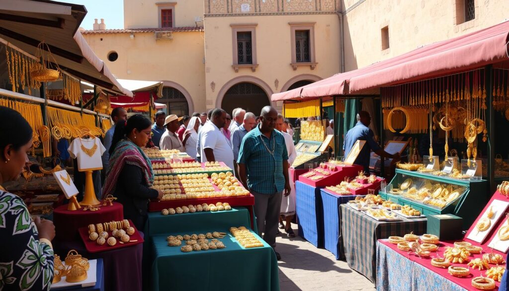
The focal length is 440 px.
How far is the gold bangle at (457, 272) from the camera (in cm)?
283.4
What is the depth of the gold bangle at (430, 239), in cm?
357.0
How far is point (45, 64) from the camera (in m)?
3.436
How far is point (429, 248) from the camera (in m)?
3.371
